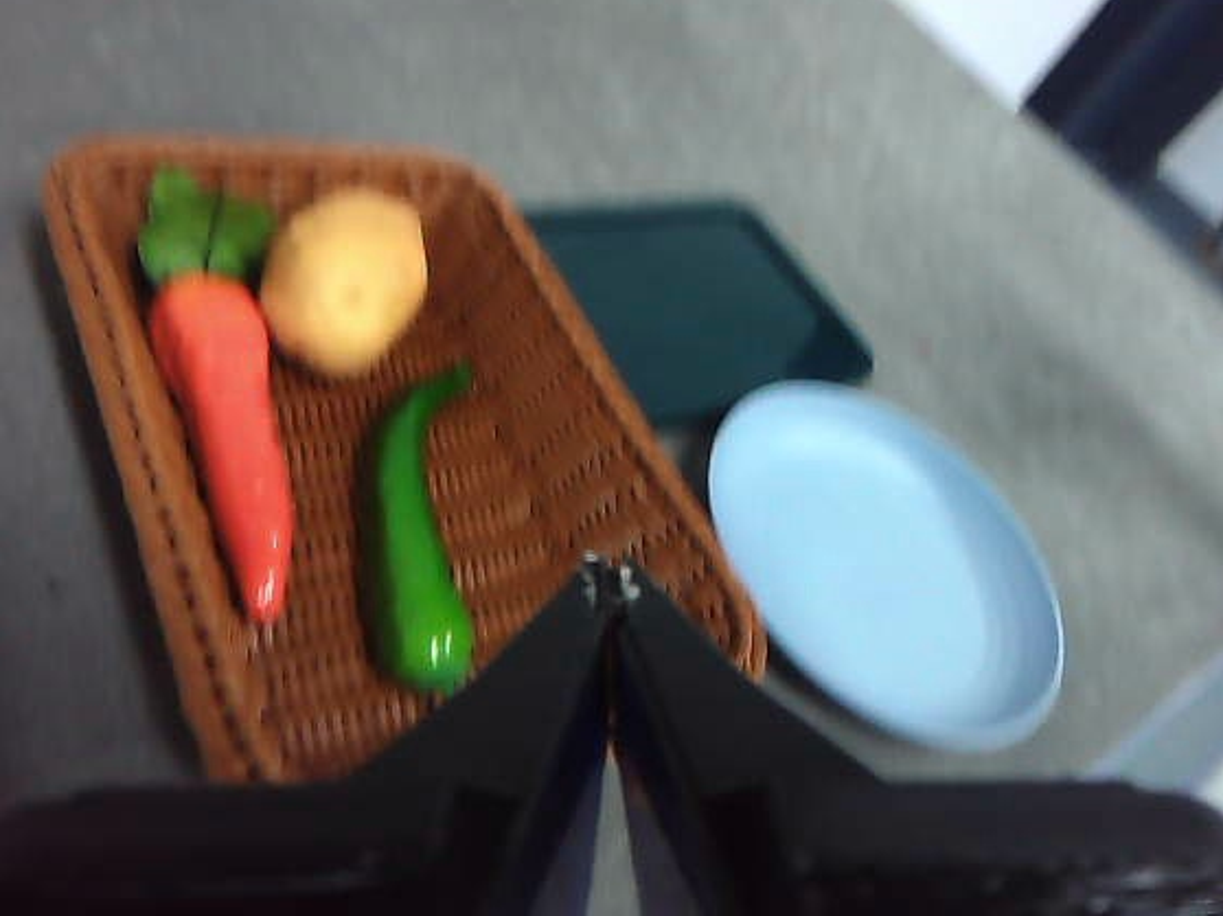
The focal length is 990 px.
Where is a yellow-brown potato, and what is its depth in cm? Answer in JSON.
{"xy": [347, 279], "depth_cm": 38.1}
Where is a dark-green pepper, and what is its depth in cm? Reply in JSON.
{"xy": [408, 546], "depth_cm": 34.4}
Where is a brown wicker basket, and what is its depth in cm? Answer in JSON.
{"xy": [136, 500], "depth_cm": 29.9}
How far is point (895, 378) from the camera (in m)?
0.62
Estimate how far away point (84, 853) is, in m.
0.05
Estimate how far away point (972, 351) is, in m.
0.68
